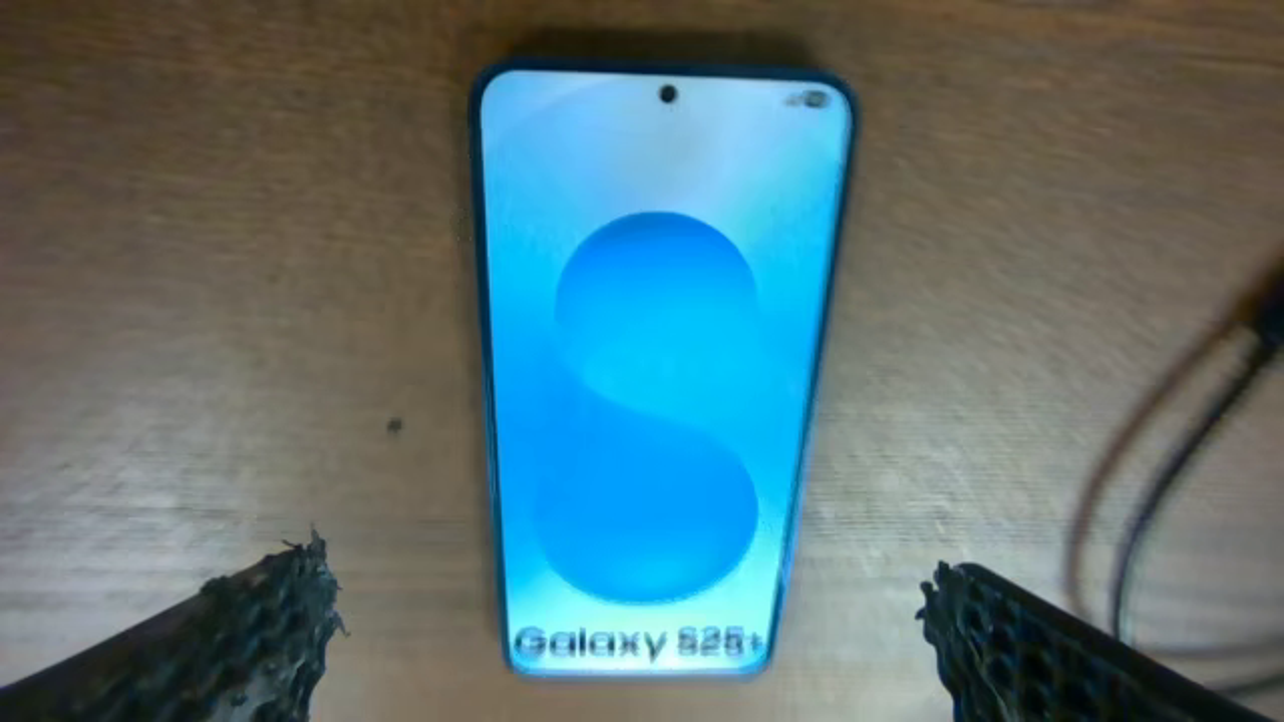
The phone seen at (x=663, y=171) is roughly 7.4 cm across.
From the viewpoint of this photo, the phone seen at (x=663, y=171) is 12.9 cm away.
